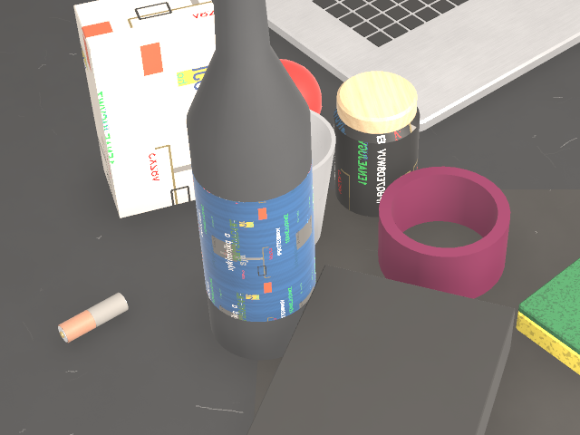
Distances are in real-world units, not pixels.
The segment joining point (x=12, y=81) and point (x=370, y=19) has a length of 32.2 cm.
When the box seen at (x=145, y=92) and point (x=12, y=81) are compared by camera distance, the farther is point (x=12, y=81).
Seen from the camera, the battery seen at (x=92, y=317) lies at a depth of 90.2 cm.
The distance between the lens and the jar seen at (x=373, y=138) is 92.2 cm.
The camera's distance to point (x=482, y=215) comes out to 94.8 cm.
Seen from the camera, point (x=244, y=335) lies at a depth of 86.9 cm.
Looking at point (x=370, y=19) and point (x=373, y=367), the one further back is point (x=370, y=19).
